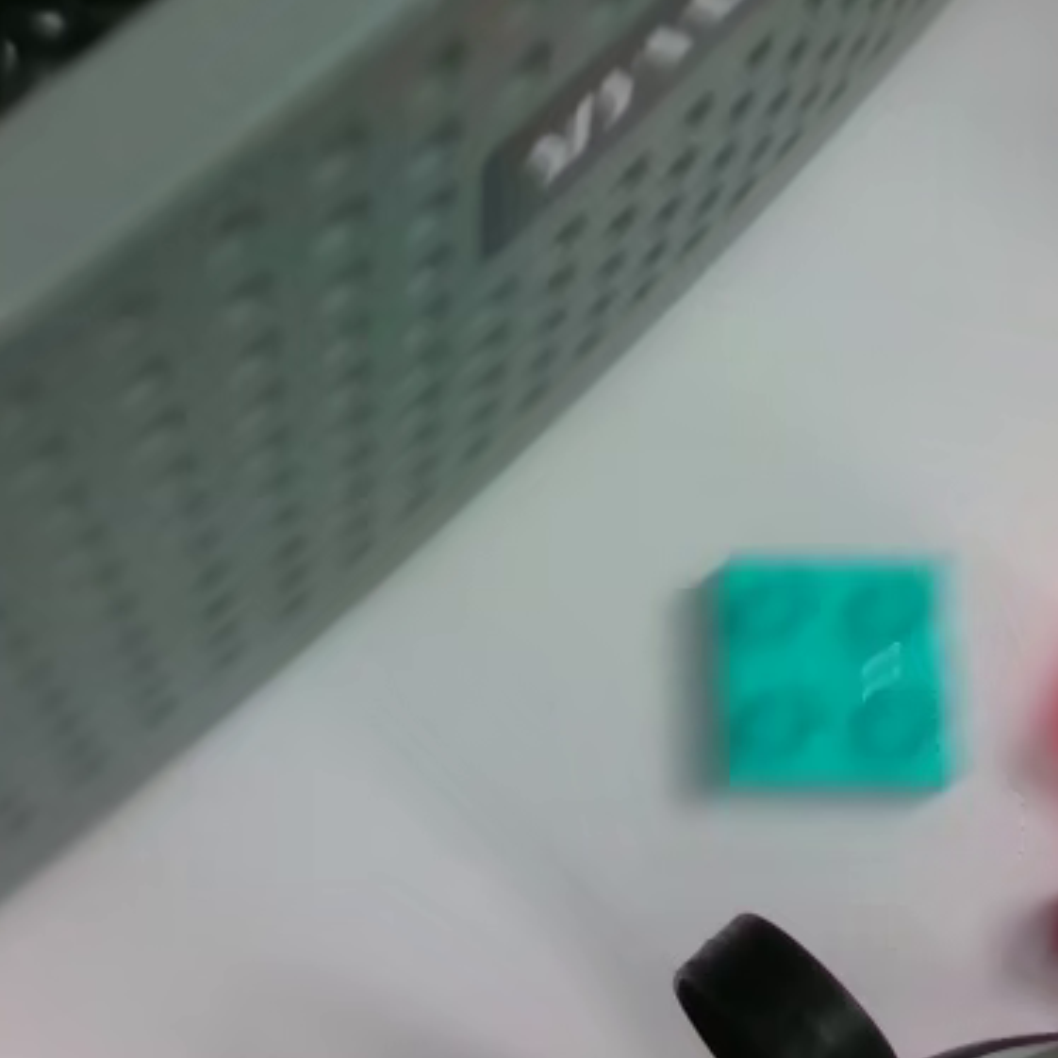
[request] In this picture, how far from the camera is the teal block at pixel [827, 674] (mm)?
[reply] The camera is 243 millimeters from the teal block at pixel [827, 674].
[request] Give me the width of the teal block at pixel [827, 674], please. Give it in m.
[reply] 0.035 meters wide.
